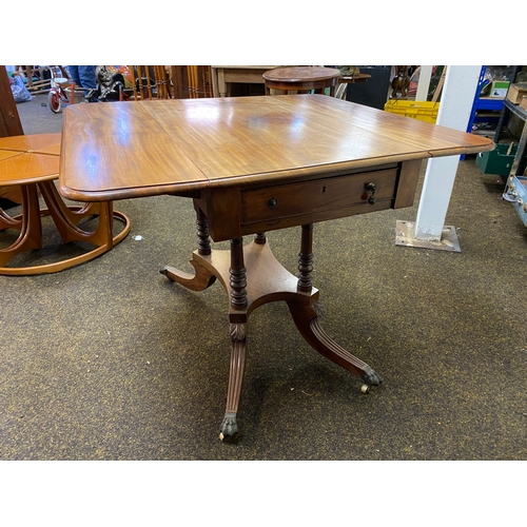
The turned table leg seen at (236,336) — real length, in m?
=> 0.59
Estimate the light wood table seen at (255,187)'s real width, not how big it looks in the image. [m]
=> 1.06
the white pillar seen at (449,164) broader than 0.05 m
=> Yes
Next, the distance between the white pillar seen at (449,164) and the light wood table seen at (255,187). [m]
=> 1.33
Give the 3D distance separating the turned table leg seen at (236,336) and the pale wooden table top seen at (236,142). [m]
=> 0.63
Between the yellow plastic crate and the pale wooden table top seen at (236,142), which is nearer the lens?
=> pale wooden table top
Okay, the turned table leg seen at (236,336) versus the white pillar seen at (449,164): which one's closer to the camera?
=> turned table leg
